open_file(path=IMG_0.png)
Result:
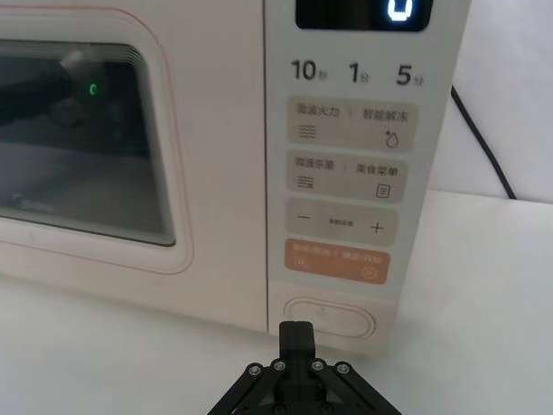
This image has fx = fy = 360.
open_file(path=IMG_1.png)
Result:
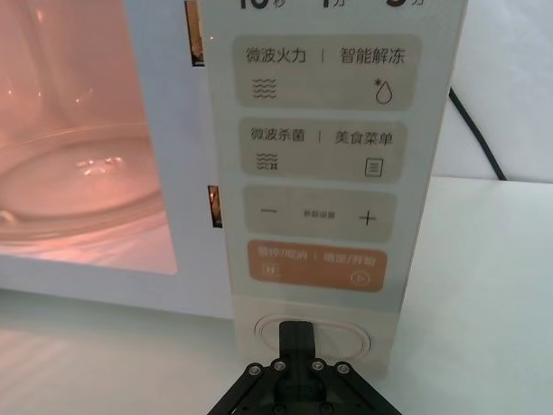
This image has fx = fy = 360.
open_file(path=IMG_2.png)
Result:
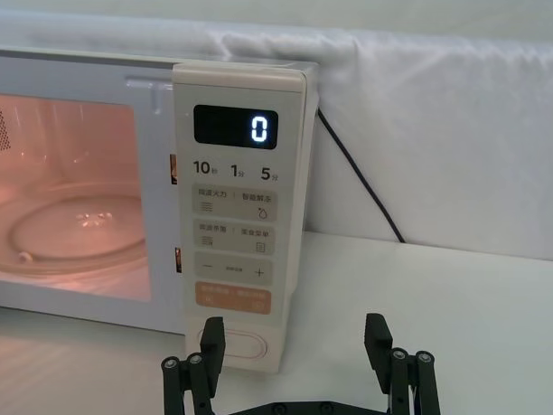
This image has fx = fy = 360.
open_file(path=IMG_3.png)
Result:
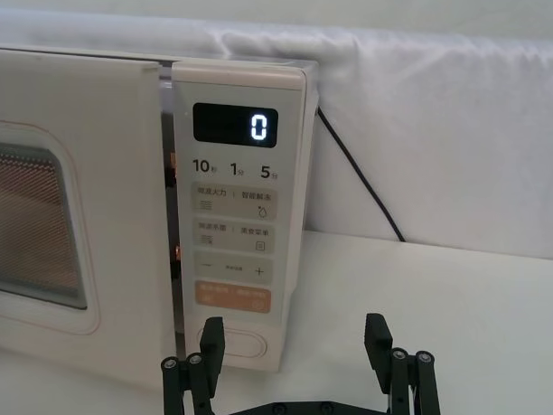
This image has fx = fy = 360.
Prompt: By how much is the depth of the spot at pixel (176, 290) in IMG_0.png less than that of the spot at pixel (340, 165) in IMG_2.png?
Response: 0.280m.

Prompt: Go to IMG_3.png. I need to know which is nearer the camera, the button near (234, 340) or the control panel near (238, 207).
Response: The control panel.

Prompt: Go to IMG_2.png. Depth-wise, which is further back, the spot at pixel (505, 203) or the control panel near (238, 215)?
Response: The spot at pixel (505, 203).

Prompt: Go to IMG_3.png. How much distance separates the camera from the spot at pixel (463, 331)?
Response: 0.392m.

